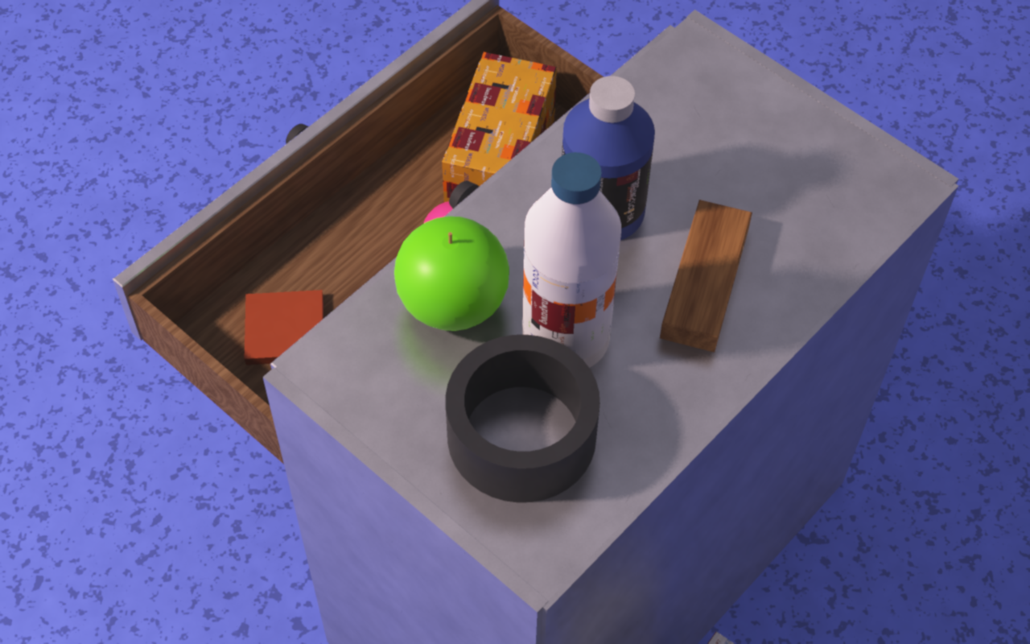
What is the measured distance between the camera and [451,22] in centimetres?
142.5

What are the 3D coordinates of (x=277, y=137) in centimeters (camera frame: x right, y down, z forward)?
(-27.4, -21.2, 183.6)

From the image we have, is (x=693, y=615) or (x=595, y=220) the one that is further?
(x=693, y=615)

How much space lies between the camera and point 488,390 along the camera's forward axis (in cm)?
108.4

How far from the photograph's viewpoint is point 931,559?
1.554m

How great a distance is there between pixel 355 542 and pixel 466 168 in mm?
337

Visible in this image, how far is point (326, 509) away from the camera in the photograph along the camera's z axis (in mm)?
1202

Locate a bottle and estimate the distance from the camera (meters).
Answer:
[572,260], 0.992 meters

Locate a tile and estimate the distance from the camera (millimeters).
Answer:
(278,322), 1332 millimeters

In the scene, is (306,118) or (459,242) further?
(306,118)

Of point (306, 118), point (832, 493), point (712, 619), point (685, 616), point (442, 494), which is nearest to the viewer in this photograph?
point (442, 494)

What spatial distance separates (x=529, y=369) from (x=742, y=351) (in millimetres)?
154

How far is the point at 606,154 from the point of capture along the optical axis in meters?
1.084

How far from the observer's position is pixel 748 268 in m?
1.151

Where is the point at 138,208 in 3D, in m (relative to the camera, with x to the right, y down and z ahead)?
(-0.419, -0.126, 1.779)

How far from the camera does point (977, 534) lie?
5.147 ft

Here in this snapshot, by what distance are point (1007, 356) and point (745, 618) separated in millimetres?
421

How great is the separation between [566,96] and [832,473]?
0.438 meters

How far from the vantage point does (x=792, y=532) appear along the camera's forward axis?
5.058ft
